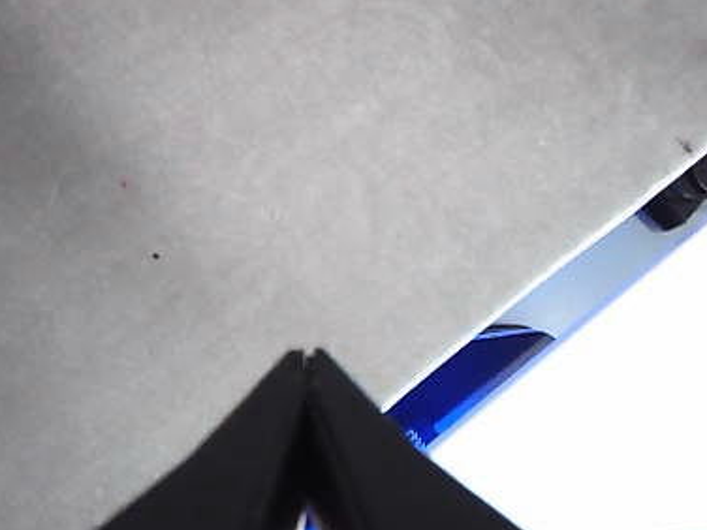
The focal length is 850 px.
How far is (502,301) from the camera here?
0.40 metres

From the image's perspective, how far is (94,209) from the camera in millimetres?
368

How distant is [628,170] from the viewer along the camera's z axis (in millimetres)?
428

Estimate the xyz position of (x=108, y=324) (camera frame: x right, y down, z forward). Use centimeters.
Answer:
(-10.4, 2.5, 35.9)

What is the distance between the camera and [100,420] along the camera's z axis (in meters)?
0.35

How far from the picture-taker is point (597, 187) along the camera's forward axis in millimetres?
422

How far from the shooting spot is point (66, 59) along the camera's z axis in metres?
0.38

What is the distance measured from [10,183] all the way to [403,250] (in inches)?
6.96

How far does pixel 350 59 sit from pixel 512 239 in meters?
0.12

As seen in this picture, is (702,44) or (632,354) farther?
(702,44)

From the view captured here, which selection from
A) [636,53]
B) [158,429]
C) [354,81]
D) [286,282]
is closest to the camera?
[158,429]

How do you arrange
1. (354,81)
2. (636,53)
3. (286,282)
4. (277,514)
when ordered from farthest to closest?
(636,53) → (354,81) → (286,282) → (277,514)

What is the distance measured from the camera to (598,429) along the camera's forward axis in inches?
15.15

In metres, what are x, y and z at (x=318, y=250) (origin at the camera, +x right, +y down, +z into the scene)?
(-0.016, -0.006, 0.386)

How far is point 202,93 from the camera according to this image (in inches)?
15.33

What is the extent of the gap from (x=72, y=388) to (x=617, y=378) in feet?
0.78

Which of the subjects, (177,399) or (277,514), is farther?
(177,399)

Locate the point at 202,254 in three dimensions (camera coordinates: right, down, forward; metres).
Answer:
(-0.067, -0.005, 0.374)

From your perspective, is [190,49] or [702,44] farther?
[702,44]

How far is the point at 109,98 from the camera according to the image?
0.38 metres

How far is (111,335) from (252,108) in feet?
0.40

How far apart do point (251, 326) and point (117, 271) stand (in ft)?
0.20

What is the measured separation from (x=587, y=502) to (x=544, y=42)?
0.724 feet
